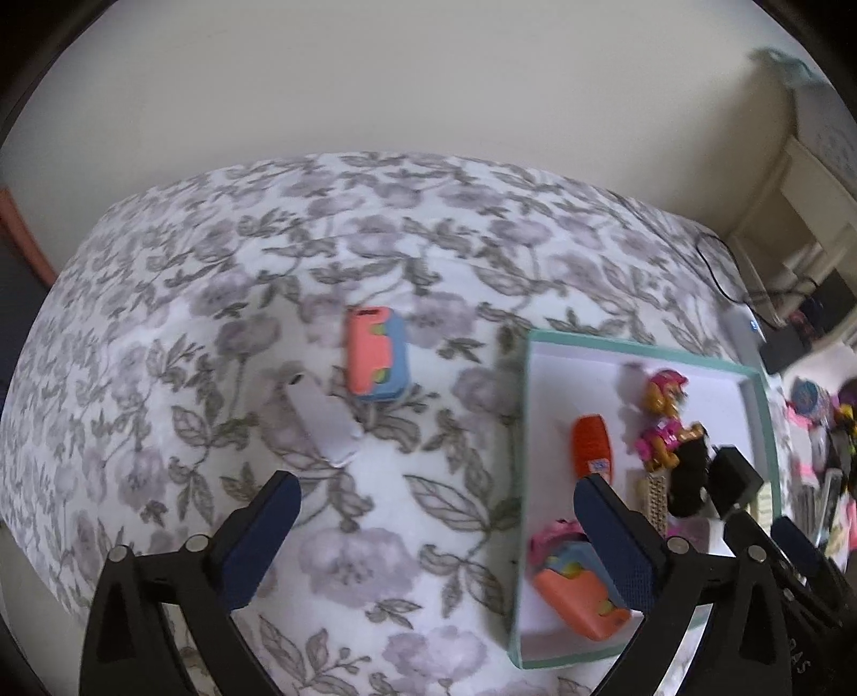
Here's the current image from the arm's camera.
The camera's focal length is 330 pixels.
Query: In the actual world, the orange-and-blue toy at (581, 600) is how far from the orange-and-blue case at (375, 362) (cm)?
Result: Somewhere around 20.2 cm.
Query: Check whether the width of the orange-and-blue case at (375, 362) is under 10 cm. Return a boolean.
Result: True
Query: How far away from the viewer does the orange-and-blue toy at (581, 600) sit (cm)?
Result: Its depth is about 14.2 cm.
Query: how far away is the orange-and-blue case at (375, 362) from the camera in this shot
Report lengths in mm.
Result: Roughly 224 mm from the viewpoint.
